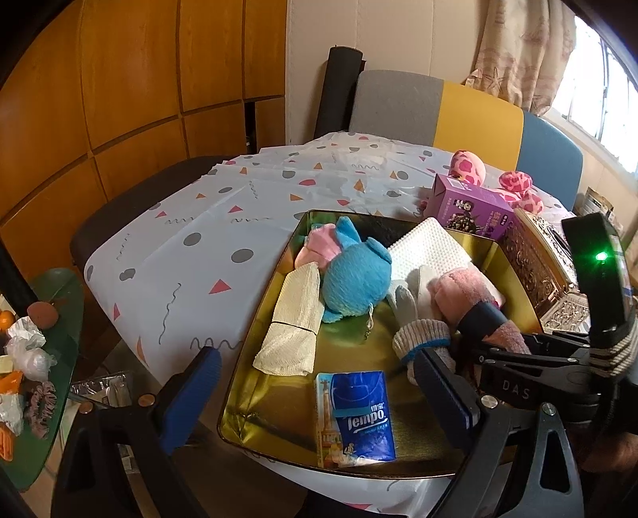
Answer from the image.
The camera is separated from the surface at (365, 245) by 9 inches.
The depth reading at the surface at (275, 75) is 40 inches.
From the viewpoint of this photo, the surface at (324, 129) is 42 inches away.
